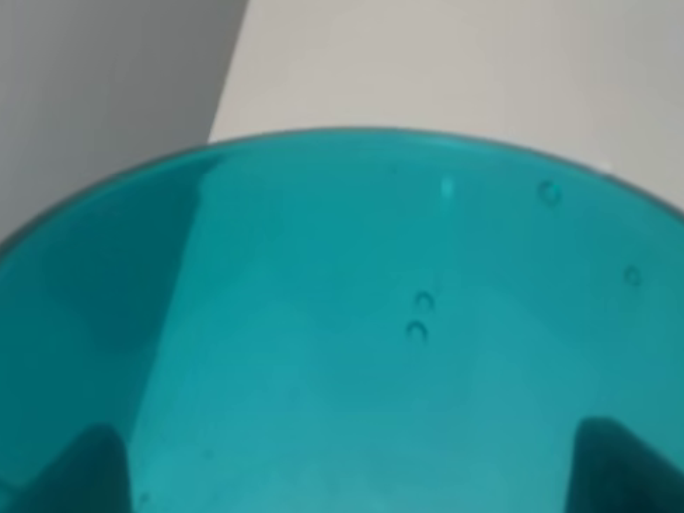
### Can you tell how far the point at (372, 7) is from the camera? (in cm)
37.0 cm.

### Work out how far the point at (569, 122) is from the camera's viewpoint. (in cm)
30.0 cm.

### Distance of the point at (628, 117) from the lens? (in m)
0.288 m.

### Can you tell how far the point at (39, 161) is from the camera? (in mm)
483 mm.

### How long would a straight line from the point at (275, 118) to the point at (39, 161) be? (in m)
0.179 m.

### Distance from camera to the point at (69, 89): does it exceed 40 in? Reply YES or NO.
NO.

